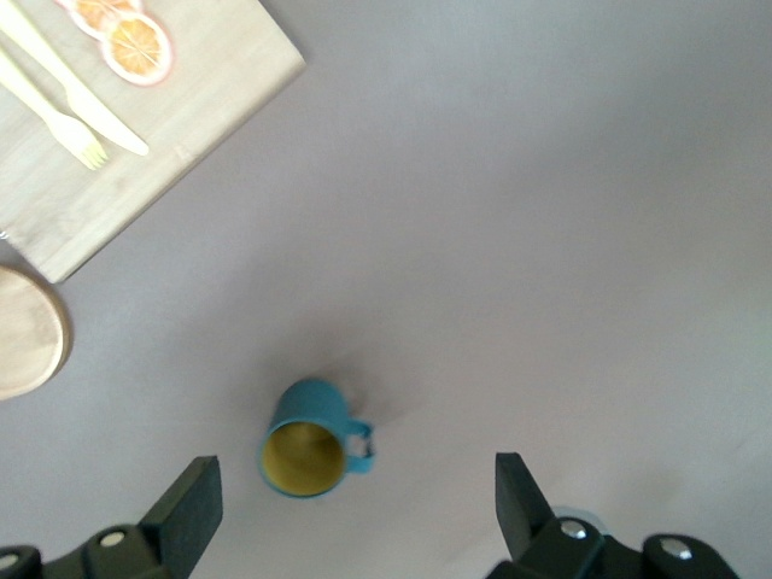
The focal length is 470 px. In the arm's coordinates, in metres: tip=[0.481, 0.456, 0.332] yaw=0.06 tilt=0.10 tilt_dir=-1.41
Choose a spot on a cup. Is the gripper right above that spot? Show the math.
Cup: pixel (304, 457)
Where the gripper would land: (371, 281)
Offset right in the image ≈ -0.074 m
Offset up in the image ≈ -0.179 m
Image right, in the arm's axes = (cos(yaw), sin(yaw)) = (cos(0.06), sin(0.06)) = (0.998, 0.060)
Image up, in the arm's axes = (-sin(yaw), cos(yaw)) = (-0.060, 0.998)
Move = offset right × image right + offset up × image up = -0.074 × (0.998, 0.060) + (-0.179) × (-0.060, 0.998) = (-0.063, -0.183) m
Target = tip + move = (0.481, 0.456) + (-0.063, -0.183) = (0.418, 0.273) m
Distance to move = √((-0.063)² + (-0.183)²) = 0.194 m
Lined up (within 0.02 m)? 0.194 ≥ 0.02, so no
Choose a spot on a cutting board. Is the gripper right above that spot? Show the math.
Cutting board: pixel (63, 210)
Where the gripper would land: (371, 281)
Offset right in the image ≈ -0.290 m
Offset up in the image ≈ 0.081 m
Image right, in the arm's axes = (cos(yaw), sin(yaw)) = (cos(0.06), sin(0.06)) = (0.998, 0.060)
Image up, in the arm's axes = (-sin(yaw), cos(yaw)) = (-0.060, 0.998)
Move = offset right × image right + offset up × image up = -0.290 × (0.998, 0.060) + 0.081 × (-0.060, 0.998) = (-0.294, 0.063) m
Target = tip + move = (0.481, 0.456) + (-0.294, 0.063) = (0.187, 0.519) m
Distance to move = √((-0.294)² + 0.063²) = 0.301 m
Lined up (within 0.02 m)? 0.301 ≥ 0.02, so no
